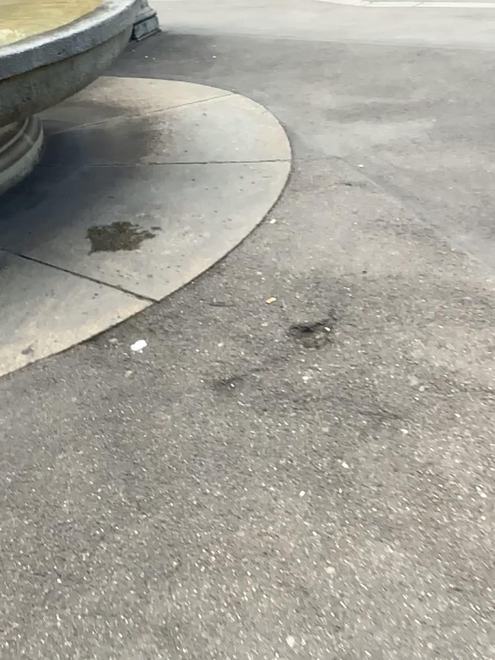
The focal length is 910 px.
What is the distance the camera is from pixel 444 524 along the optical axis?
217 centimetres

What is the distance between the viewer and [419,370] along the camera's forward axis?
276cm

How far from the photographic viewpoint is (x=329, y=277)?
3356mm

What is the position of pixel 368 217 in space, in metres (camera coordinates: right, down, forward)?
(0.51, -0.47, 3.81)

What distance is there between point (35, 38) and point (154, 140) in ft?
3.93

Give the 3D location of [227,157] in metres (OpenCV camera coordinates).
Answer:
(-0.10, -0.86, 4.50)

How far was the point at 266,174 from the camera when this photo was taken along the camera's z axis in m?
4.29

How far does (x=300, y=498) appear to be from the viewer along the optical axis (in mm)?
2291

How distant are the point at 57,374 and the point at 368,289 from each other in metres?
1.13

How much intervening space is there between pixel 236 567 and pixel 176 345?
1.03 metres

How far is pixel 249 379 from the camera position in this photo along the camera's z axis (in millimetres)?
2786

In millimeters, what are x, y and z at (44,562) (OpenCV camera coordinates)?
(-473, 541, 2138)

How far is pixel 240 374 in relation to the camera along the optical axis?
111 inches

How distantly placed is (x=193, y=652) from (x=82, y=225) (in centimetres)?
232

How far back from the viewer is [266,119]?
16.1 feet

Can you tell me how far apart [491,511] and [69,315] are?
163 centimetres

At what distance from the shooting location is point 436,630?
1.91m
